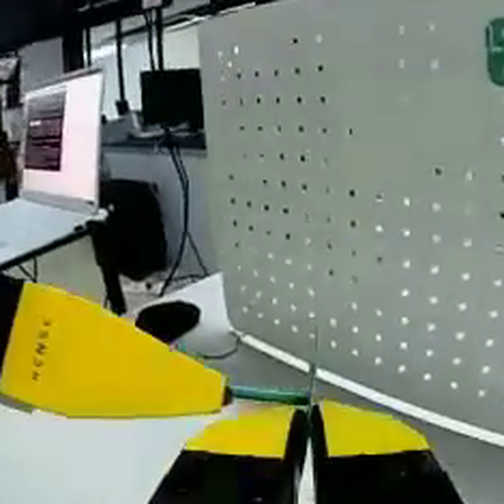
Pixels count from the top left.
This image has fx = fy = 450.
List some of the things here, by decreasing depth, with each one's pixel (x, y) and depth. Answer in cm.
1. black computer monitor: [170, 99]; 281.1 cm
2. silver laptop: [61, 144]; 74.9 cm
3. black computer mouse: [168, 320]; 55.9 cm

